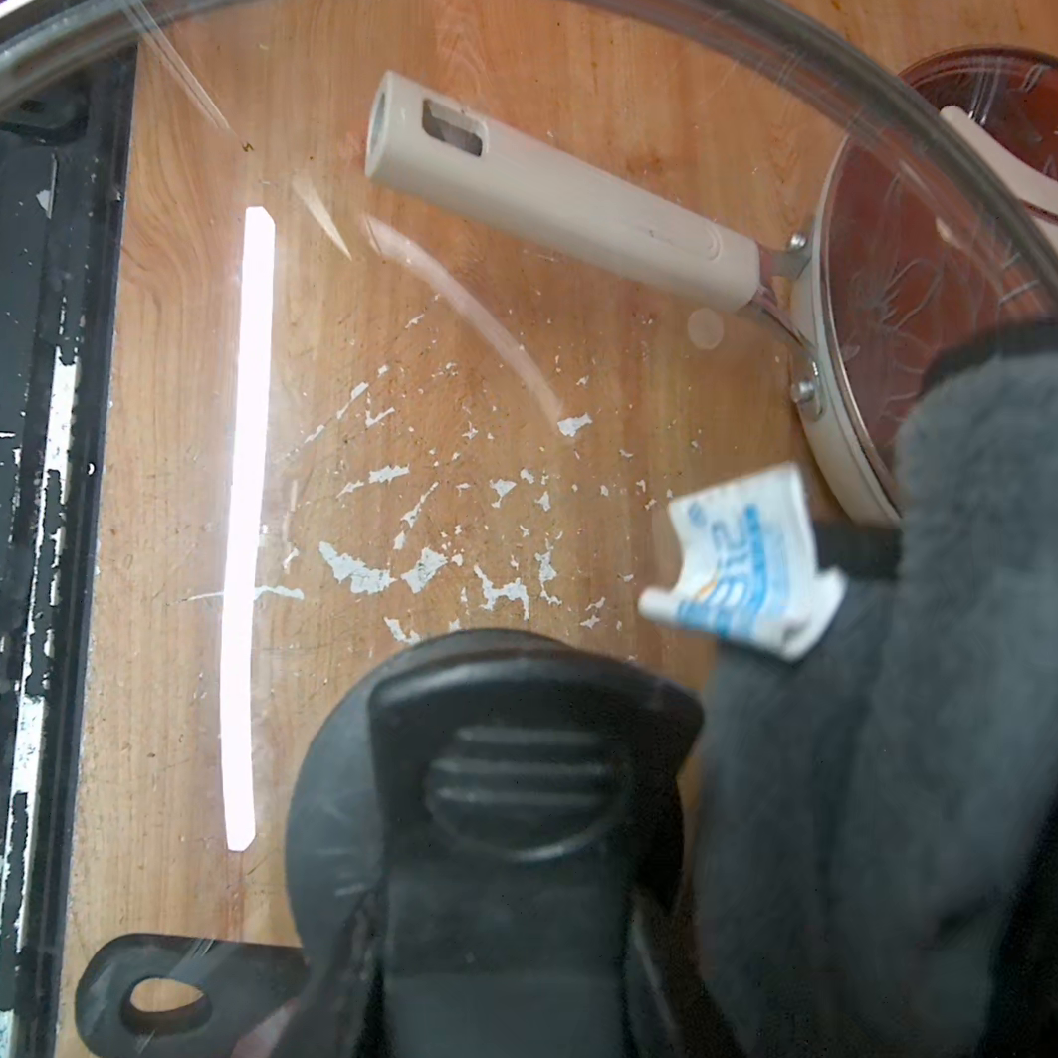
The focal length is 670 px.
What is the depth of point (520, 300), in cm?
37.3
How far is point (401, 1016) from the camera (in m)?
0.075
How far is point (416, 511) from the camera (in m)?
0.338
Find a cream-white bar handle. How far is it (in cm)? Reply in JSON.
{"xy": [442, 149], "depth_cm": 22.9}
